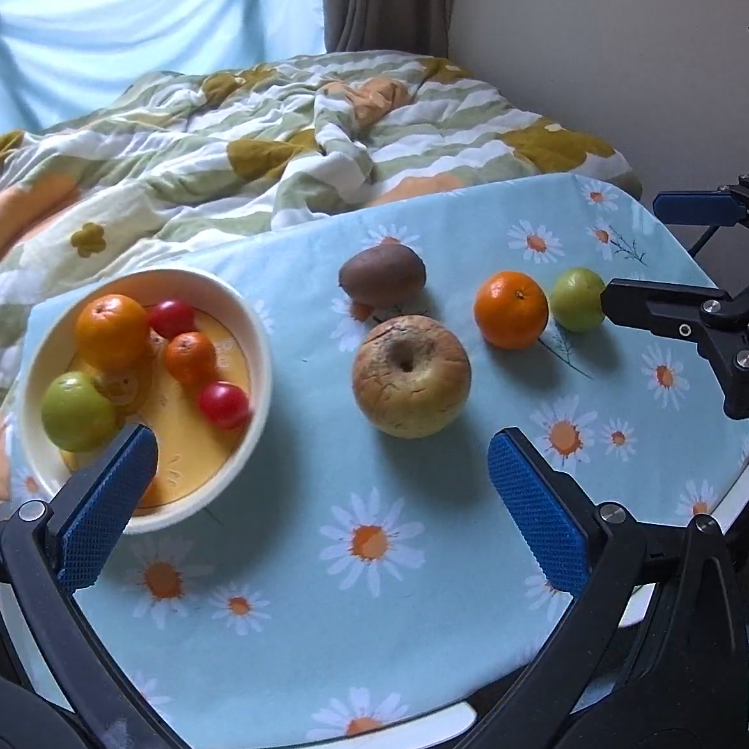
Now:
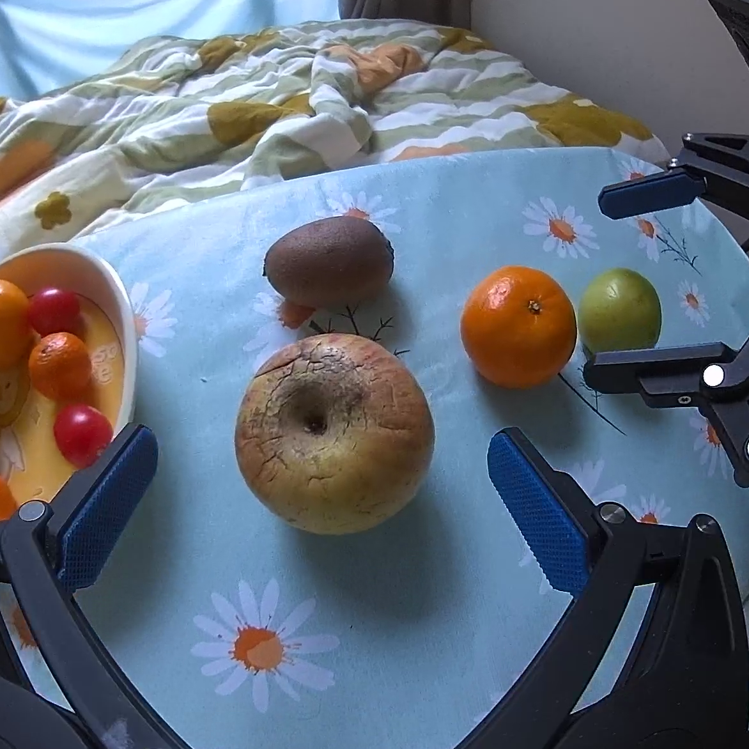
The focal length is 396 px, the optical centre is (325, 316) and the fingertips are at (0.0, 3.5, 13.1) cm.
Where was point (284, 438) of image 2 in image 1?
[392, 373]
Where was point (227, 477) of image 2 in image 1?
[335, 420]
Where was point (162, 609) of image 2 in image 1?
[295, 527]
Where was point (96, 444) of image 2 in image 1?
[240, 407]
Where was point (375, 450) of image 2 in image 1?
[446, 373]
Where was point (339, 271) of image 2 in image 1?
[395, 280]
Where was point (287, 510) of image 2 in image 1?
[398, 416]
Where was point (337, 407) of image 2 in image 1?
[420, 352]
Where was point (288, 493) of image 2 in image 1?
[399, 404]
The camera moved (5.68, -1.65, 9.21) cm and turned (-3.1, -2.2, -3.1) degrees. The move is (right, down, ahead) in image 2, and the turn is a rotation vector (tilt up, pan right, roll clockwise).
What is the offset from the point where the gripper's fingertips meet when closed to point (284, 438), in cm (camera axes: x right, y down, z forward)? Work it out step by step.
In image 1: (392, 373)
Lens distortion: small
Without the rotation = (392, 373) rotated by (3.1, 2.2, 3.1) degrees = (405, 356)
Disparity in x = 405 - 284 = 121 px
Pixels from centre = 405 - 325 = 80 px
Depth = (focal length * move right - pixels from centre * move ahead) / disparity = (396 * 5.68 - 80 * 9.21) / 121 = (2249.28 - 736.8) / 121 = 1512.48 / 121 = 12.5 cm
Right of the camera = (x - centre x) * depth / focal length = (284 - 325) * 12.5 / 396 = -1.3 cm
Down from the camera = (y - centre y) * depth / focal length = (438 - 316) * 12.5 / 396 = 3.9 cm
From the fingertips = (right, down, depth) - fingertips = (-1.3, 3.9, 12.5) - (0.0, 3.5, 13.1) = (-1.3, 0.4, -0.6) cm
Is that point where the fingertips would close? yes
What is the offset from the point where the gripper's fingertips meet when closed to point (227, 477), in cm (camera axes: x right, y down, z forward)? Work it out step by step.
In image 1: (335, 420)
Lens distortion: noticeable, but triangulation still works here
Without the rotation = (335, 420) rotated by (3.1, 2.2, 3.1) degrees = (345, 398)
Disparity in x = 345 - 227 = 118 px
Pixels from centre = 345 - 325 = 20 px
Depth = (focal length * move right - pixels from centre * move ahead) / disparity = (396 * 5.68 - 20 * 9.21) / 118 = (2249.28 - 184.2) / 118 = 2065.08 / 118 = 17.5 cm
Right of the camera: about -4.7 cm
Down from the camera: about 7.8 cm
From the fingertips = (right, down, depth) - fingertips = (-4.7, 7.8, 17.5) - (0.0, 3.5, 13.1) = (-4.7, 4.3, 4.4) cm
Is that point where the fingertips would close? no
